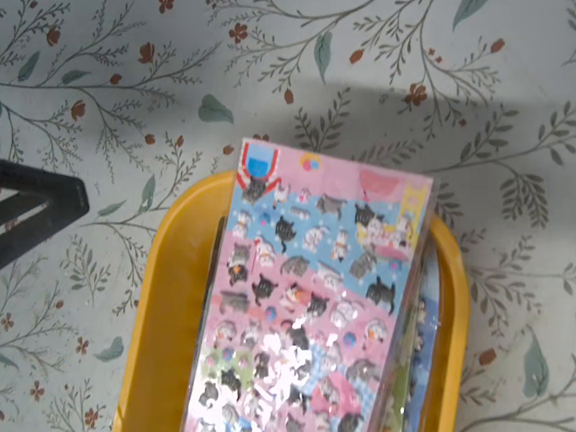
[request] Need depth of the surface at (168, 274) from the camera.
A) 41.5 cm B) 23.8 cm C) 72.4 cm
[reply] B
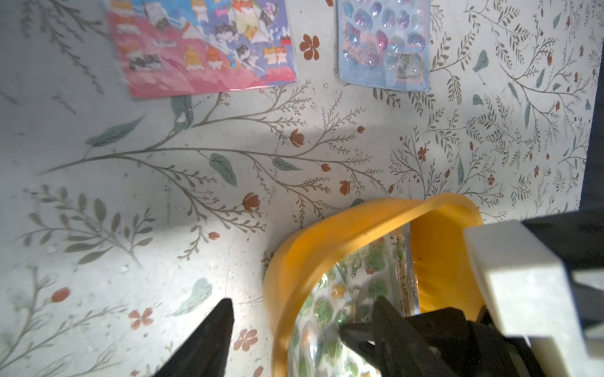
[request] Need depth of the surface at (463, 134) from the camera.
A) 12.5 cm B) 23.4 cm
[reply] B
